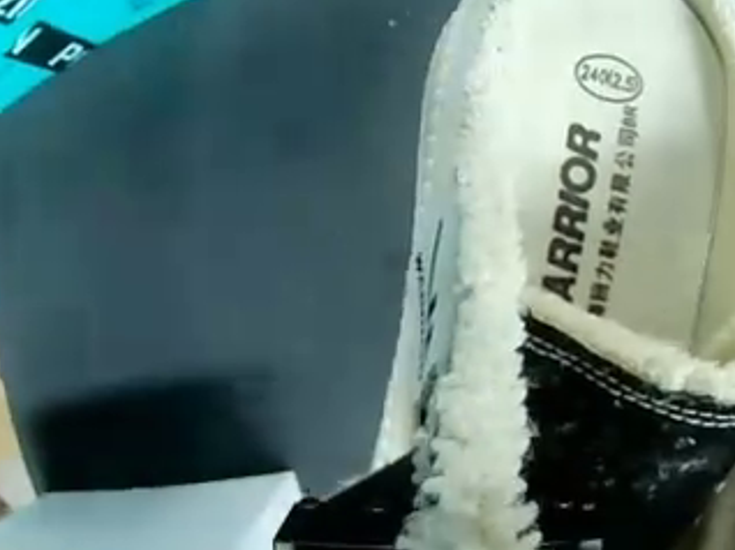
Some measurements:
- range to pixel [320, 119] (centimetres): 33
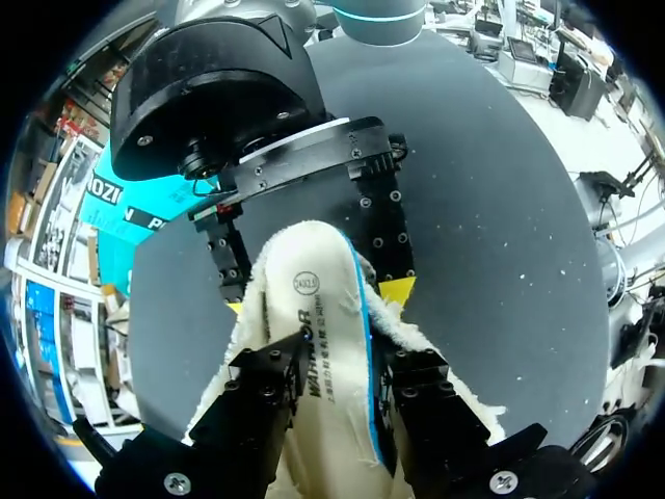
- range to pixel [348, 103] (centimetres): 20
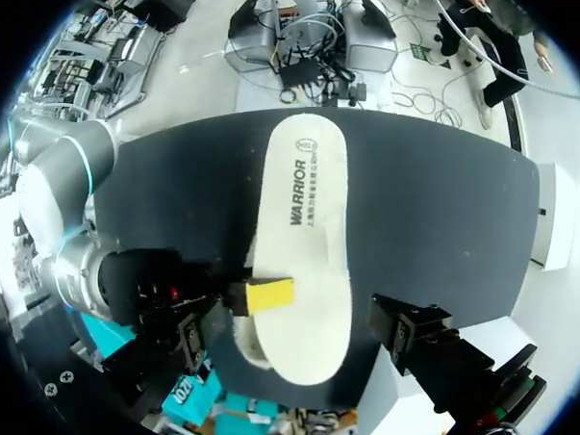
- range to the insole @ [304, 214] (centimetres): 16
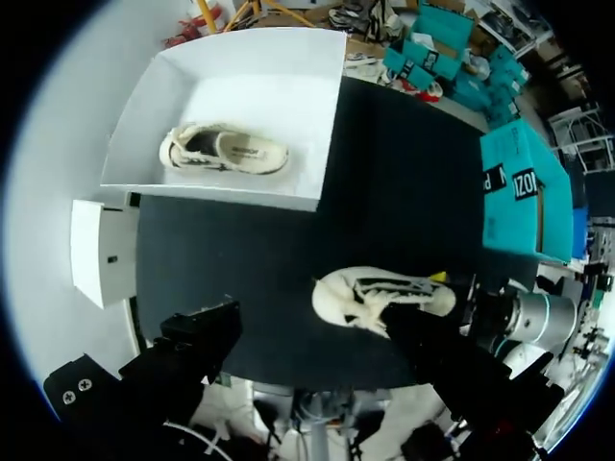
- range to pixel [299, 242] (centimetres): 34
